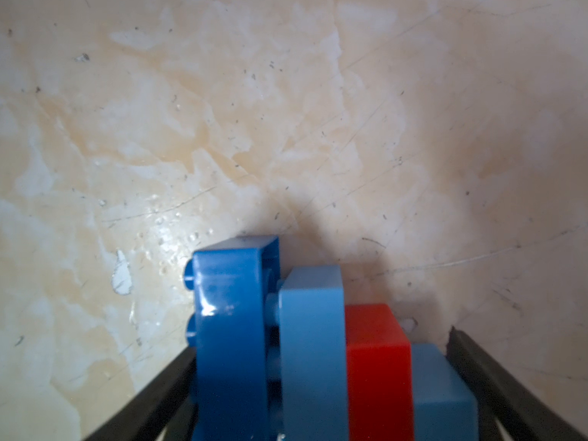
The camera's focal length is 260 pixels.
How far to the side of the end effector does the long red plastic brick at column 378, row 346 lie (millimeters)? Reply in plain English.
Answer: For the fingers to line up with the long red plastic brick at column 378, row 346, the hand should shift 13 millimeters right.
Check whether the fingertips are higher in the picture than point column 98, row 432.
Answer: Yes.
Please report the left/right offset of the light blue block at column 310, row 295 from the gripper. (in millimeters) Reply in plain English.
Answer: The horizontal offset in the image from the tool tip to the light blue block at column 310, row 295 is 6 millimeters left.
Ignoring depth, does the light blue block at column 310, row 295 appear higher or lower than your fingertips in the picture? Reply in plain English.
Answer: The light blue block at column 310, row 295 is higher in the picture.
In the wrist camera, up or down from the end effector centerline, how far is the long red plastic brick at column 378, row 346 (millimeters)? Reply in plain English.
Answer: The gripper's vertical error to the long red plastic brick at column 378, row 346, expressed in its own frame, is 24 millimeters up.
